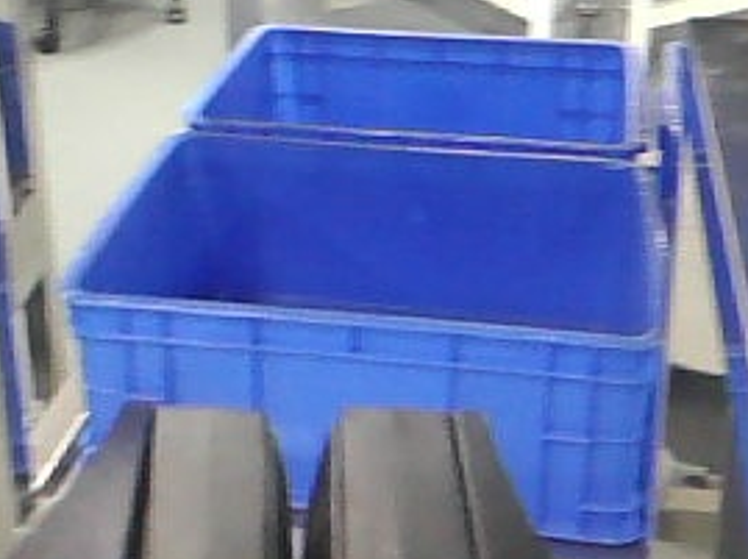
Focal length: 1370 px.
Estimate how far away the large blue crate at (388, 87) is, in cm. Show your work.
Real size ≈ 40.0 cm
Endpoints: (214, 79), (641, 100)
Size in the image = √((641 − 214)² + (100 − 79)²) = 428 px
Depth = focal length × real size ÷ size in the image = 1370 × 40.0 ÷ 428 = 128.0 cm
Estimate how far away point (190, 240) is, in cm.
117.7
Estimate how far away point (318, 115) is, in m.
1.378
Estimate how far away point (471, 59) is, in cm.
132.8
